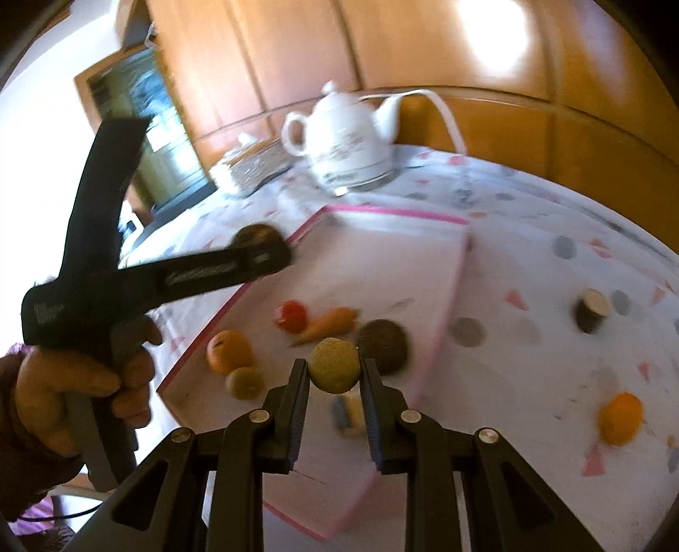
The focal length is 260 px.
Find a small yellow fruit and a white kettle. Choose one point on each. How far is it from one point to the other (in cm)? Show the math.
Small yellow fruit: at (333, 364), depth ≈ 10.8 cm
White kettle: at (347, 148), depth ≈ 34.7 cm
Gap across the image ≈ 25.2 cm
Depth gap = 34.7 - 10.8 = 23.9 cm
Straight-line distance = sqrt(gap across the image^2 + depth gap^2) = sqrt(25.2^2 + 23.9^2) = 34.7 cm
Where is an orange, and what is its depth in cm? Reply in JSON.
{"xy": [229, 351], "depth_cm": 18.9}
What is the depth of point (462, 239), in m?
0.238
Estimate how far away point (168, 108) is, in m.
2.474
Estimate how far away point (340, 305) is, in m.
0.236
